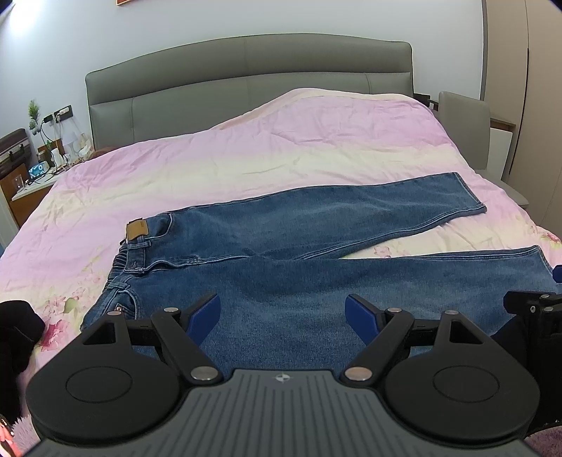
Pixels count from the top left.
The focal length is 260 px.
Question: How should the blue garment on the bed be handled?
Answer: Grasp the fabric gently by its edges and smooth out any creases before folding it.

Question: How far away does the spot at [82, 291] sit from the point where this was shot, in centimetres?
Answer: 34.2cm

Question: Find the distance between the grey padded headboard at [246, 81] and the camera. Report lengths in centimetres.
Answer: 106.6cm

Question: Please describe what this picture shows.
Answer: A pair of dark blue trousers lies spread out on a bed with a pale, pink-patterned cover and a grey headboard, with black gripper equipment with blue tips in the foreground.

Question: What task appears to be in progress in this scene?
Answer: Folding or arranging a garment.

